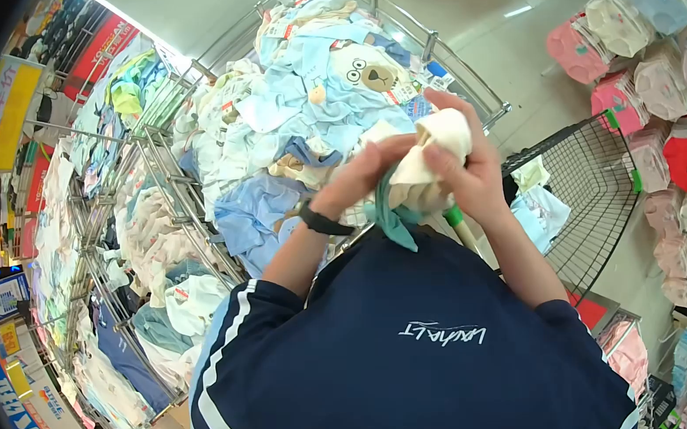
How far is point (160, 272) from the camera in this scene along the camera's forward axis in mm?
661

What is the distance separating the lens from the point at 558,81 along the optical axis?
1261 mm

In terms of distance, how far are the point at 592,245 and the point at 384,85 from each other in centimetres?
90.2

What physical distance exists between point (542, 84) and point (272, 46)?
1779 mm

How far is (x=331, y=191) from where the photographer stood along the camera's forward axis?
34.3 cm

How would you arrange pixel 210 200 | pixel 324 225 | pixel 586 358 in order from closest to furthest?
pixel 586 358, pixel 324 225, pixel 210 200

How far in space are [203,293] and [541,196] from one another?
50.70 inches

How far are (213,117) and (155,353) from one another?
2.647 ft

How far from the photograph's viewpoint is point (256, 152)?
25.51 inches

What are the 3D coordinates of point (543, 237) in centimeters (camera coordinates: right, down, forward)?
(83.3, 8.6, 90.4)

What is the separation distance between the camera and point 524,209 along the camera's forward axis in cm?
90.9

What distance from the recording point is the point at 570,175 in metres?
0.89

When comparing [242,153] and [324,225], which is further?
[242,153]

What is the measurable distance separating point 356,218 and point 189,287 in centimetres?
50.3

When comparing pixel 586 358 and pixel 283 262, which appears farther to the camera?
pixel 283 262

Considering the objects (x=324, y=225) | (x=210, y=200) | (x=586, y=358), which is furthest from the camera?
(x=210, y=200)

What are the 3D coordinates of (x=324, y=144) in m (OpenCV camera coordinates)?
(-0.049, -0.169, 0.640)

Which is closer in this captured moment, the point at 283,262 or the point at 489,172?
the point at 489,172

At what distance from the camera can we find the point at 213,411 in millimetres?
145

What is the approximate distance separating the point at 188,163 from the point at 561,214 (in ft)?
4.72

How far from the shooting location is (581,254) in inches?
26.61

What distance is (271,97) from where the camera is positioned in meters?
0.66

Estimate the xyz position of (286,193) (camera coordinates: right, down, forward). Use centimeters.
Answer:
(-14.5, -5.3, 67.2)
